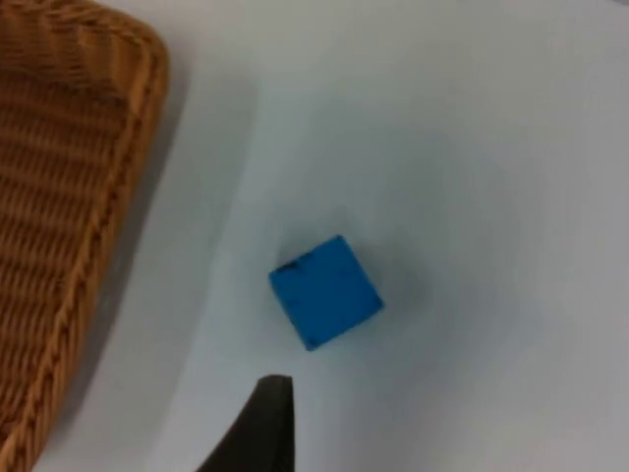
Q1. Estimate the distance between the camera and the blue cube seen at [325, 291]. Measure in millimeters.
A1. 341 millimetres

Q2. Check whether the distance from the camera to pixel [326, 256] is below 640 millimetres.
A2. yes

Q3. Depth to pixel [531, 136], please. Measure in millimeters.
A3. 422 millimetres

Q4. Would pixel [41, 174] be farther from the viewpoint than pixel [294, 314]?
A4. yes

